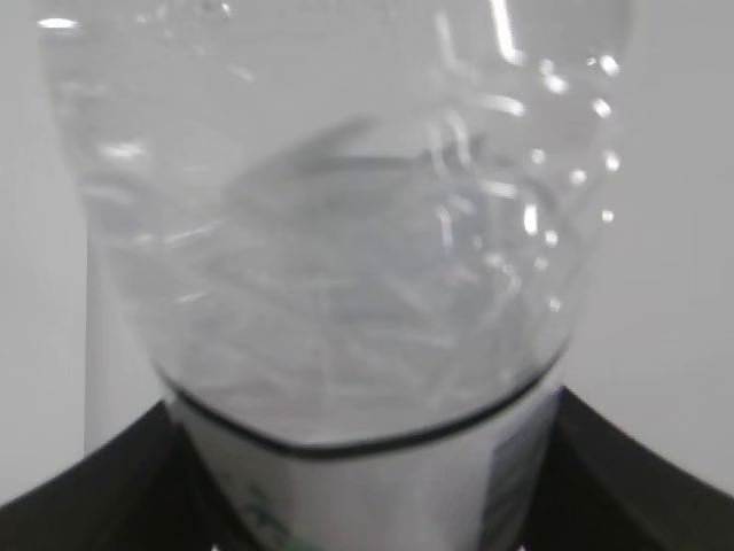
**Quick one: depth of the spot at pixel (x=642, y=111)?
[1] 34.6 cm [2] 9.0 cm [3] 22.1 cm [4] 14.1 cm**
[1] 34.6 cm

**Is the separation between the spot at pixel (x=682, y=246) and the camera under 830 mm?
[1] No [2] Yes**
[2] Yes

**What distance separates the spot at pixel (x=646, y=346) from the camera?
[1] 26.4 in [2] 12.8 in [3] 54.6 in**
[2] 12.8 in

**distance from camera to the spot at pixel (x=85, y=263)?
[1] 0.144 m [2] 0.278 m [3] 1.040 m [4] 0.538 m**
[4] 0.538 m

